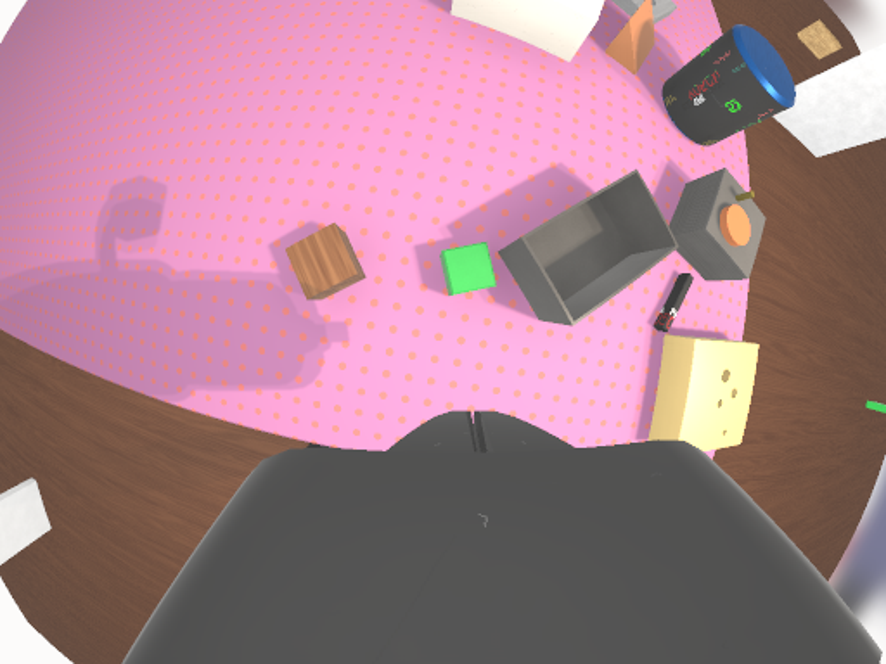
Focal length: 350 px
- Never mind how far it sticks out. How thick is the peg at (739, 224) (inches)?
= 1.2
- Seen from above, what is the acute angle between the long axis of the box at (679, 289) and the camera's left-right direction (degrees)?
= 56
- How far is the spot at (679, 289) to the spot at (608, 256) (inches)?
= 2.6
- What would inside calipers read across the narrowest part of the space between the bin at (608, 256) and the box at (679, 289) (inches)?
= 1.8
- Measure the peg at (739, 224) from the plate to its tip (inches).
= 0.3
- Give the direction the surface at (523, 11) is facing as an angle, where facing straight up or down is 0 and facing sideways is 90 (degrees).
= 90
